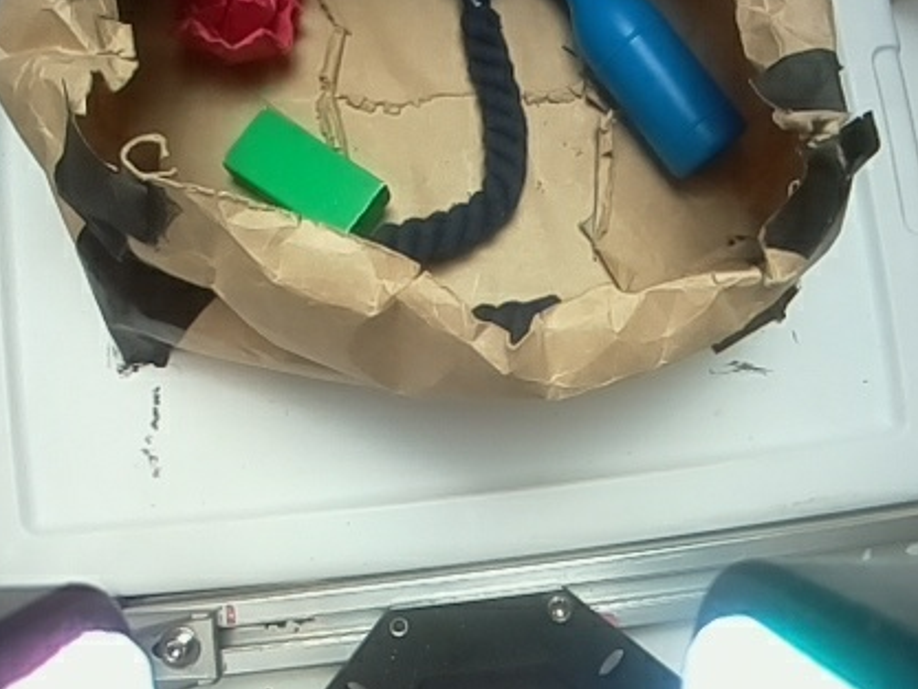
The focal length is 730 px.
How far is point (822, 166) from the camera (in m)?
0.19
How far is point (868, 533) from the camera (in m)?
0.31
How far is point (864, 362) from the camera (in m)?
0.31
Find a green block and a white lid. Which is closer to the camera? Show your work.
Green block: pixel (307, 168), depth ≈ 27.3 cm
White lid: pixel (456, 463), depth ≈ 31.1 cm
Depths: 27.3 < 31.1
Answer: green block
